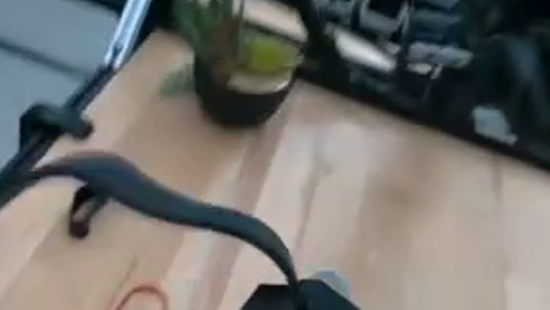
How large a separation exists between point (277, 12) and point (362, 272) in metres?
0.41

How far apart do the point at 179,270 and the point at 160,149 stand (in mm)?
142

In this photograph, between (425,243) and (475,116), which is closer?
(425,243)

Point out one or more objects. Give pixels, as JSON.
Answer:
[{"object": "dark band", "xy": [172, 214]}]

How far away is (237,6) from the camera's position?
58.8 centimetres

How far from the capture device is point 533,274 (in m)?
0.59

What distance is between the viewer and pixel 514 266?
0.59m

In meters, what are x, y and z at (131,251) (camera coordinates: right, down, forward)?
(-0.109, 0.073, 0.461)

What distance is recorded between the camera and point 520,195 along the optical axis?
69.1cm

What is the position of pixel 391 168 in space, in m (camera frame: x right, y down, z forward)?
(0.119, 0.015, 0.657)

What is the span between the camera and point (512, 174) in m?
0.72

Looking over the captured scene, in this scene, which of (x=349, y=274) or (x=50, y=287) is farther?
(x=349, y=274)

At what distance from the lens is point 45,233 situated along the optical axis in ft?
1.47

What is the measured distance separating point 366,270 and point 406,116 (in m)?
0.27

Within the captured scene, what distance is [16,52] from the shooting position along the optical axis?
2012 millimetres

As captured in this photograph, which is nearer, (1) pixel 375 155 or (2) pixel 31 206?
(2) pixel 31 206

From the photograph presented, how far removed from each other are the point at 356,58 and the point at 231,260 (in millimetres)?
383

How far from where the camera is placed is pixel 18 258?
42.3 cm
